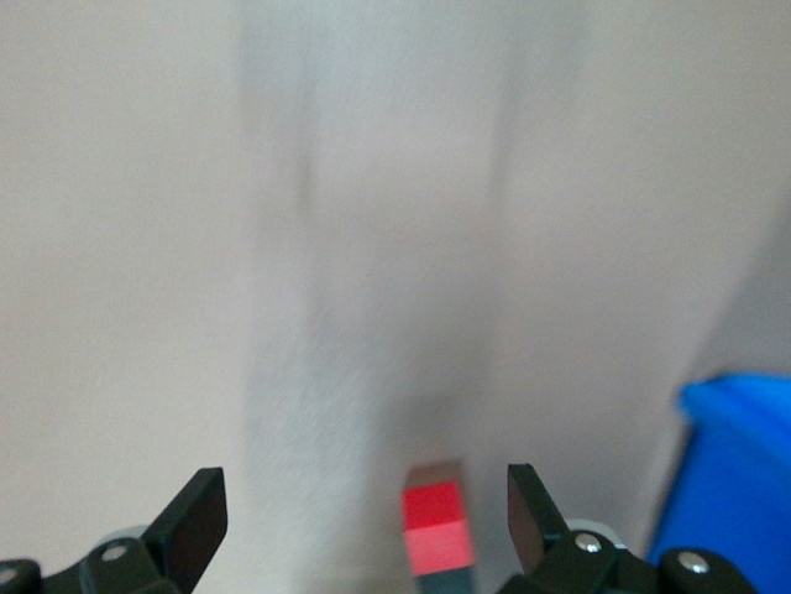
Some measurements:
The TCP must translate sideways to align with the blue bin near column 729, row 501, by 0.19 m right.
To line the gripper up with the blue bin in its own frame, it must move 0.06 m down.
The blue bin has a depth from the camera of 0.26 m.
